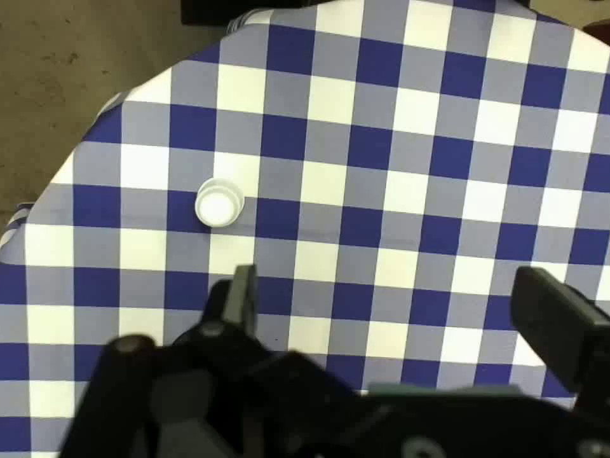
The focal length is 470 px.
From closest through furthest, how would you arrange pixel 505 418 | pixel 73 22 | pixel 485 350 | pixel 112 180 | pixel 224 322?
pixel 505 418
pixel 224 322
pixel 112 180
pixel 485 350
pixel 73 22

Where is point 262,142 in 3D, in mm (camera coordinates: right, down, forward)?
(-42, -86, 465)

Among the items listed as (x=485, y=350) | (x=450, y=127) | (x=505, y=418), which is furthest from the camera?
(x=485, y=350)

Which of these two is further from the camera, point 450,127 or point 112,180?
point 450,127

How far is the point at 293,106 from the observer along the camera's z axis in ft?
1.52

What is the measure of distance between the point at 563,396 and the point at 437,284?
0.22 metres

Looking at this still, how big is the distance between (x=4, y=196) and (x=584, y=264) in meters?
1.27

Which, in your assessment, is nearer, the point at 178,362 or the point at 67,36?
the point at 178,362

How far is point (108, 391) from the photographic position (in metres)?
0.09

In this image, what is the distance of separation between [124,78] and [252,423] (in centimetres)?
122.6

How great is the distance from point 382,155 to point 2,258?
0.40 m

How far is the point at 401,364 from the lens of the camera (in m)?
0.54

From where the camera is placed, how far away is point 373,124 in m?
0.48

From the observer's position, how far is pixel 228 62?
446mm

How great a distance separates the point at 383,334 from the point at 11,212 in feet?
3.59

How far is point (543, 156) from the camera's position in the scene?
1.670 ft

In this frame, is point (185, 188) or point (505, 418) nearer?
point (505, 418)

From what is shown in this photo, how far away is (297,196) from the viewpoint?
1.576ft

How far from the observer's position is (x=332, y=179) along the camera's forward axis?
482 millimetres

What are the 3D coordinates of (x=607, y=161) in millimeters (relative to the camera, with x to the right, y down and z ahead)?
(331, -74, 520)

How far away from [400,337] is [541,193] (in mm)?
221

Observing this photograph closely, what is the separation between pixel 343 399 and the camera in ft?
0.28

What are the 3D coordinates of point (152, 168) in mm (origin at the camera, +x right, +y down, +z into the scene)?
(-150, -59, 456)
